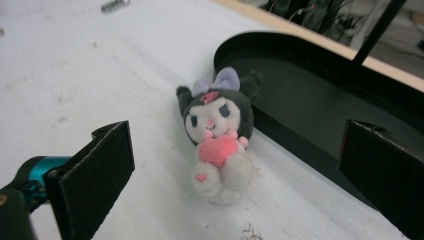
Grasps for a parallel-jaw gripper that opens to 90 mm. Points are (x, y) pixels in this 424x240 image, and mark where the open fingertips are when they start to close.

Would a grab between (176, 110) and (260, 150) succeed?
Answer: Yes

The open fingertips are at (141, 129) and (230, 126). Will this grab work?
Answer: No

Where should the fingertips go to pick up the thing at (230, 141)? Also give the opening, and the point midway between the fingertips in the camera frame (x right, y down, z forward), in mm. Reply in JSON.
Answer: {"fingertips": [[171, 128], [262, 130]], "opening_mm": 85, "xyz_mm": [5, 9, 202]}

